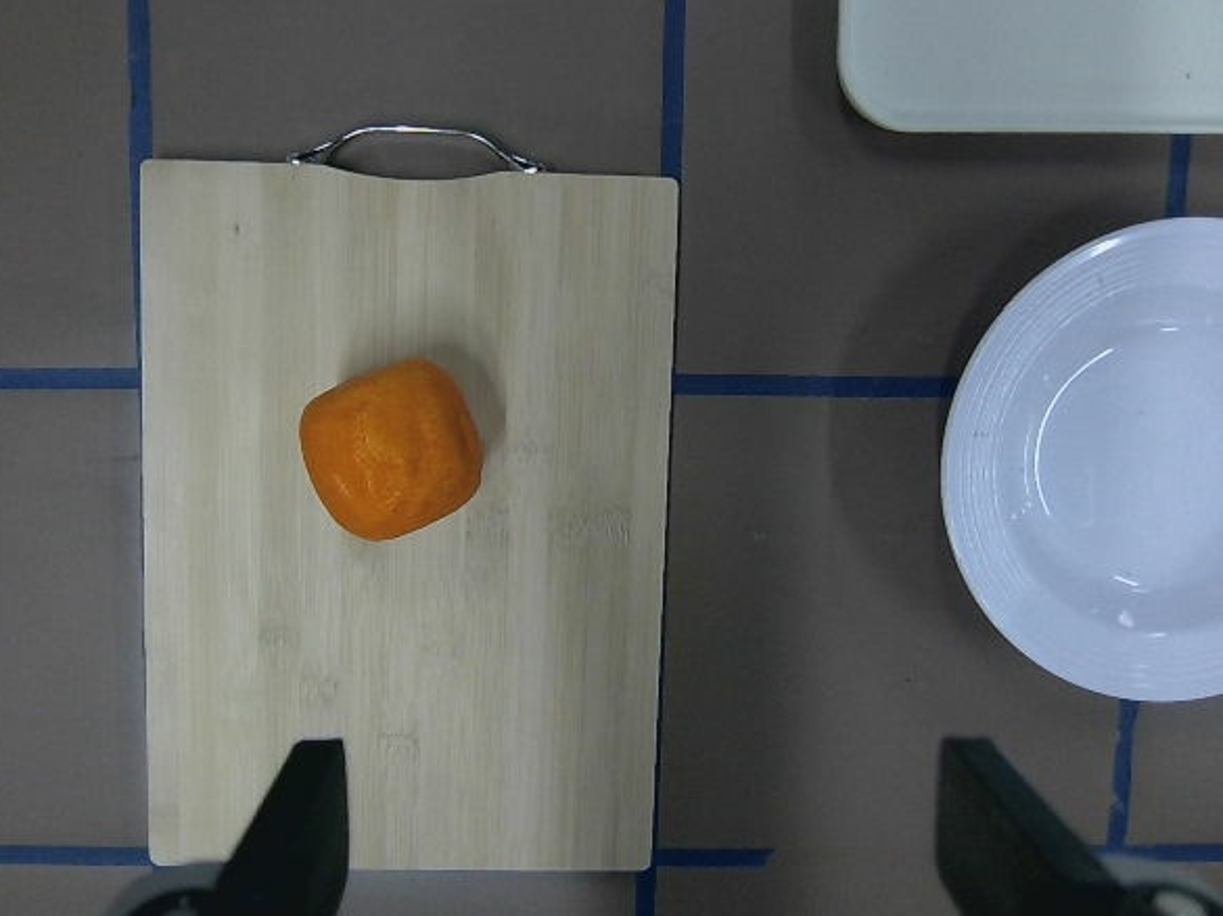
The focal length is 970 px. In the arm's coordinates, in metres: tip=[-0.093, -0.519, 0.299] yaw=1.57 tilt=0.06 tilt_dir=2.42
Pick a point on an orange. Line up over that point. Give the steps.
Orange: at (394, 454)
Going straight down, the gripper lands at: (567, 495)
Offset right in the picture ≈ -0.071 m
Offset up in the picture ≈ 0.030 m
Picture right, in the arm's axes = (cos(yaw), sin(yaw)) = (cos(1.57), sin(1.57)) = (0.001, 1.000)
Picture up, in the arm's axes = (-sin(yaw), cos(yaw)) = (-1.000, 0.001)
Move = offset right * picture right + offset up * picture up = -0.071 * (0.001, 1.000) + 0.030 * (-1.000, 0.001) = (-0.030, -0.071) m
Target = tip + move = (-0.093, -0.519) + (-0.030, -0.071) = (-0.123, -0.590) m
Length of the move = sqrt((-0.030)^2 + (-0.071)^2) = 0.077 m
Lined up already (within 0.02 m)? 0.077 >= 0.02, so no
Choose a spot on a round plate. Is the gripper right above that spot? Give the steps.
Round plate: at (1081, 486)
Going straight down, the gripper lands at: (567, 495)
Offset right in the picture ≈ 0.247 m
Offset up in the picture ≈ -0.003 m
Picture right, in the arm's axes = (cos(yaw), sin(yaw)) = (cos(1.57), sin(1.57)) = (0.001, 1.000)
Picture up, in the arm's axes = (-sin(yaw), cos(yaw)) = (-1.000, 0.001)
Move = offset right * picture right + offset up * picture up = 0.247 * (0.001, 1.000) + (-0.003) * (-1.000, 0.001) = (0.003, 0.247) m
Target = tip + move = (-0.093, -0.519) + (0.003, 0.247) = (-0.090, -0.272) m
Length of the move = sqrt(0.003^2 + 0.247^2) = 0.247 m
Lined up (within 0.02 m)? 0.247 >= 0.02, so no
